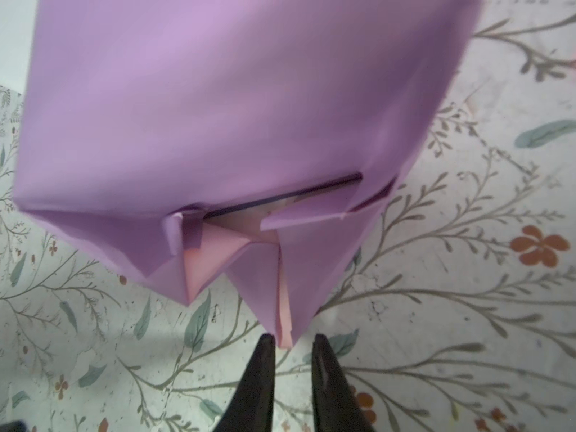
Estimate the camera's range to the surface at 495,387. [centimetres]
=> Depth: 8.3 centimetres.
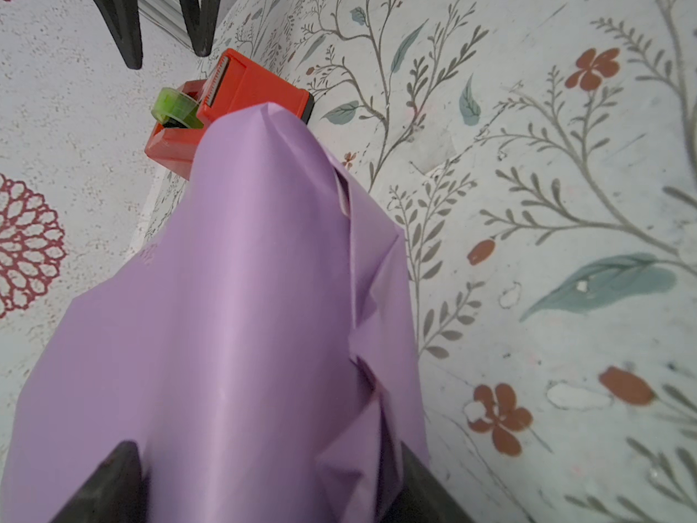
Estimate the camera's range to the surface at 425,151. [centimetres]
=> Depth: 16.9 centimetres.
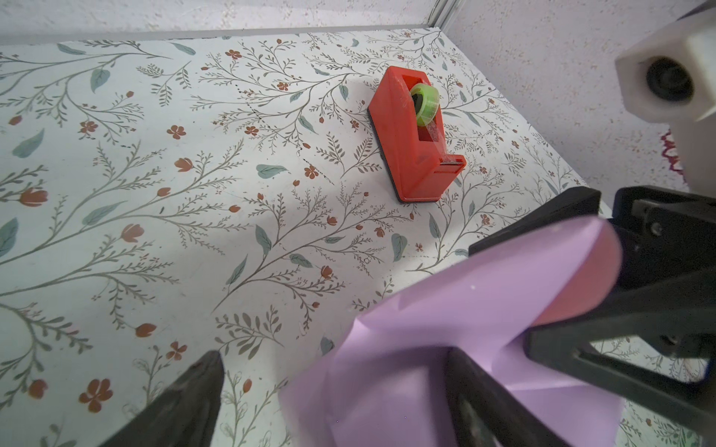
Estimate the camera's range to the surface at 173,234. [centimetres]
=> Depth: 20.9 centimetres.
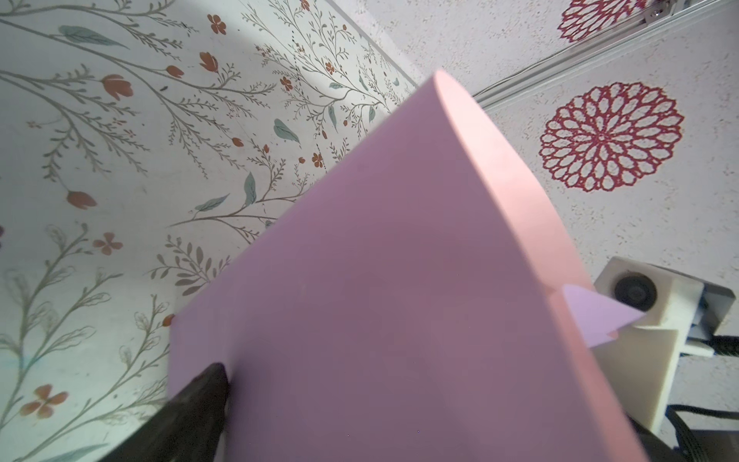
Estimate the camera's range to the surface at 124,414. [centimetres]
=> Depth: 14.2 centimetres.
